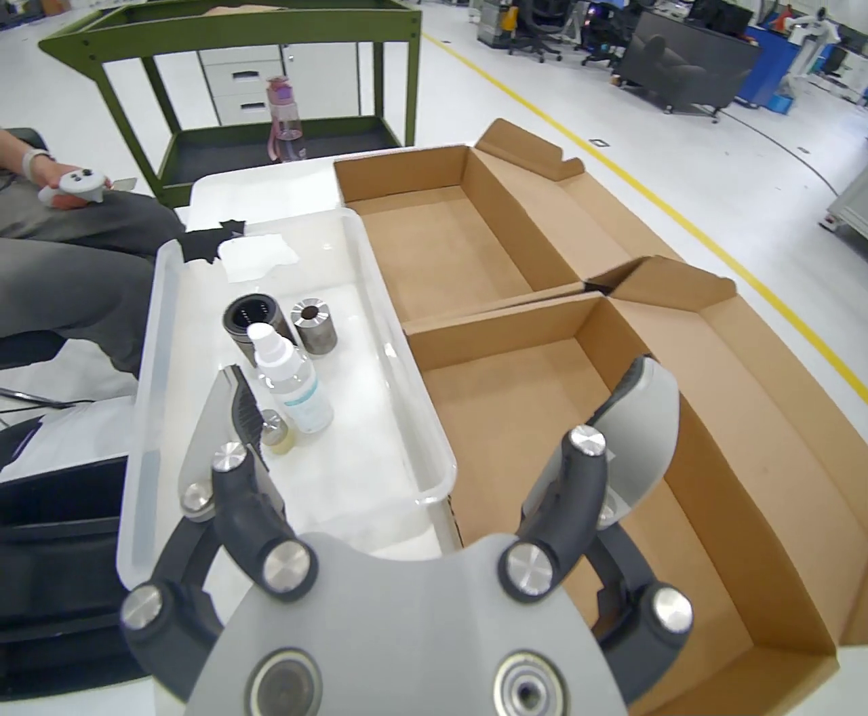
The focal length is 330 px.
est. length of the grey metal cylinder:
6.2 centimeters
far object the small spray bottle vs the grey metal cylinder:
the grey metal cylinder
the grey metal cylinder width across:
3.6 centimeters
the green cart camera distance:
58.5 centimeters
the small spray bottle at (x=294, y=383)–the grey metal cylinder at (x=315, y=326) distance:
9.4 centimeters
